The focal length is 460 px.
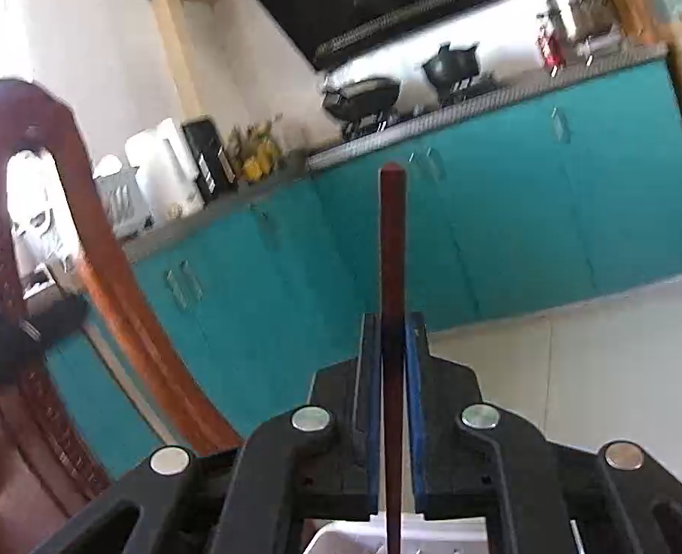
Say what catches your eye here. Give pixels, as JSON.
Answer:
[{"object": "dark red-brown chopstick", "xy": [391, 242]}]

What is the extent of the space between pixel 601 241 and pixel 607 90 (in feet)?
1.603

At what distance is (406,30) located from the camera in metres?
1.667

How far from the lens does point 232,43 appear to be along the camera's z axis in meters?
2.043

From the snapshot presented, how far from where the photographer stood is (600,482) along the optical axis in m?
0.062

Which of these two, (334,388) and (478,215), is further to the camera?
(478,215)

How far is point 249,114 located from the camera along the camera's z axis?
214.8 cm

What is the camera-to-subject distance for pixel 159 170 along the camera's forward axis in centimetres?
111.6

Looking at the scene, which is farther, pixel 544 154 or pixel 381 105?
pixel 381 105

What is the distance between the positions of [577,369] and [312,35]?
1628 millimetres

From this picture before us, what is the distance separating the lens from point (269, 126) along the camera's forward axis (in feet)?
6.783

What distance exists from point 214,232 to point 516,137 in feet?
3.047

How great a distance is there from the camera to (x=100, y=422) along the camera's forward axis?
30.61 inches

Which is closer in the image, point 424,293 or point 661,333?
point 661,333

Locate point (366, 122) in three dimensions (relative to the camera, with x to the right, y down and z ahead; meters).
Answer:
(0.090, -0.579, 1.671)

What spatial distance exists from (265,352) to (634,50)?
54.84 inches

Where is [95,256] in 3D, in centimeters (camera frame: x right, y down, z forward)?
(-20.5, -1.1, 34.7)

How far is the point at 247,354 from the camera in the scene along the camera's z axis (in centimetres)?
121.4
